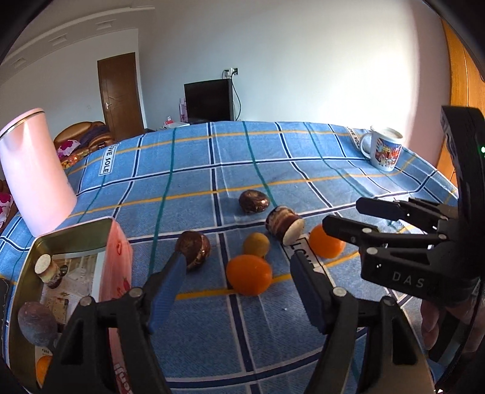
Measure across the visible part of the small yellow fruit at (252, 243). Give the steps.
Actual span ≈ 2.5 cm
Edge pixels: (243, 241), (269, 247)
Span in pixels = √((269 − 243)² + (247 − 241)²) = 27 px
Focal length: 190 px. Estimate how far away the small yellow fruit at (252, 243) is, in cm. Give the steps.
Depth = focal length × actual span ÷ span in pixels = 190 × 2.5 ÷ 27 = 17.6 cm
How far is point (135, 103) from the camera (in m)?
3.23
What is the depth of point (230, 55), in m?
1.30
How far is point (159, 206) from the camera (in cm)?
24.7
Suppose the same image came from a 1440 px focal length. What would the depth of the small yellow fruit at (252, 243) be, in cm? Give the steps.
Depth = focal length × actual span ÷ span in pixels = 1440 × 2.5 ÷ 27 = 133.3 cm
